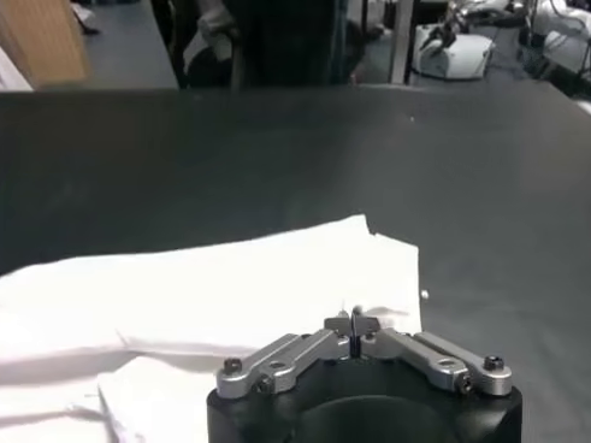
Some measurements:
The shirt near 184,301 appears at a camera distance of 27.0 centimeters.
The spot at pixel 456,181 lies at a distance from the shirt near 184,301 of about 27.5 centimeters.
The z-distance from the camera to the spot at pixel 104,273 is 29.6 centimeters.
